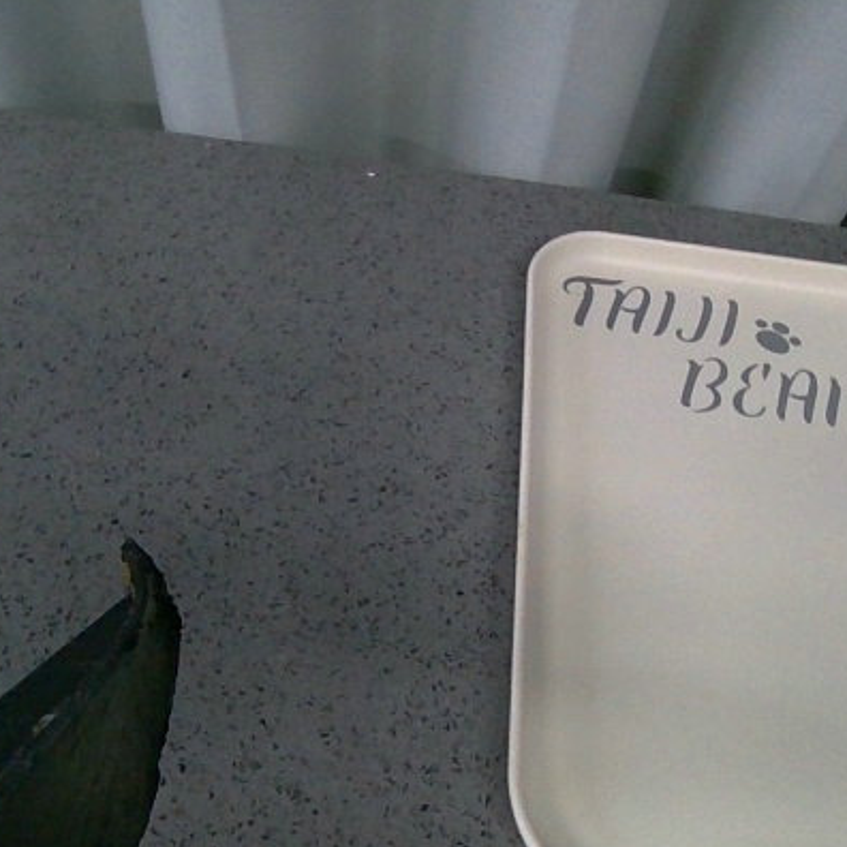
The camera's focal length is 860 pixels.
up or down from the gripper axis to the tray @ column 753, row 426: down
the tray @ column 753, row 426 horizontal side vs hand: right
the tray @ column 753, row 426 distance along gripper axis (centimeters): 22.0
